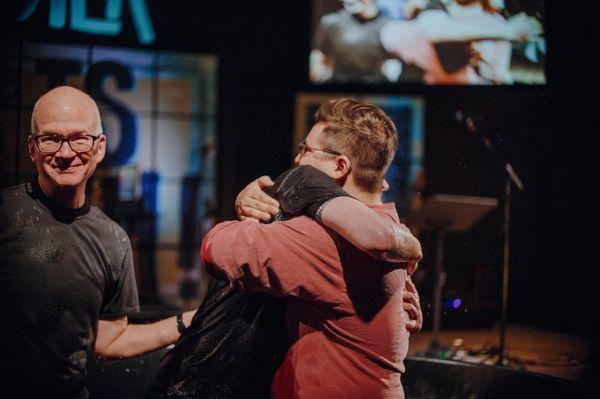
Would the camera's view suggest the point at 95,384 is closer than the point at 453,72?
Yes

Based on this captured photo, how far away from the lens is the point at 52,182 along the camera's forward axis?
186 centimetres

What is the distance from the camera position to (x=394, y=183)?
7066 millimetres

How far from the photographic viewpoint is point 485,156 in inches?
239

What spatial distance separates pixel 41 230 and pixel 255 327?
0.65 metres

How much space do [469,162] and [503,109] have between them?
63 cm

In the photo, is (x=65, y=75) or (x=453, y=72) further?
(x=453, y=72)

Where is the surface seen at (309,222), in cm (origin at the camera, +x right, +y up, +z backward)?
(2, -6, -165)

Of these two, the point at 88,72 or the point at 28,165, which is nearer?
the point at 28,165

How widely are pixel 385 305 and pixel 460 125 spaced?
4980 mm

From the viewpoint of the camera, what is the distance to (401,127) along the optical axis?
700 cm

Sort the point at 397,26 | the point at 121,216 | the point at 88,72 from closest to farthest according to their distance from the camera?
1. the point at 88,72
2. the point at 121,216
3. the point at 397,26

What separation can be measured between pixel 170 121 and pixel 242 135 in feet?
5.94

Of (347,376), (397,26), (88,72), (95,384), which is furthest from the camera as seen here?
(397,26)

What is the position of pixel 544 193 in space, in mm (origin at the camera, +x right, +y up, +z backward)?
(2233, 55, -6289)

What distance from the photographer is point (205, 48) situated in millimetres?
6387

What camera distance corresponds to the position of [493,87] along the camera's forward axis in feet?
20.6

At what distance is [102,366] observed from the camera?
2330 mm

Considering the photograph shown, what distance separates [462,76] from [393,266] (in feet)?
16.9

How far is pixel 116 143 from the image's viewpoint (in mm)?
6492

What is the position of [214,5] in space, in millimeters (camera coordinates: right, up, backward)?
(-778, 1766, -6266)

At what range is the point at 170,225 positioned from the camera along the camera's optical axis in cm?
763

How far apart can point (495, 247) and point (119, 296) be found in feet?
16.9
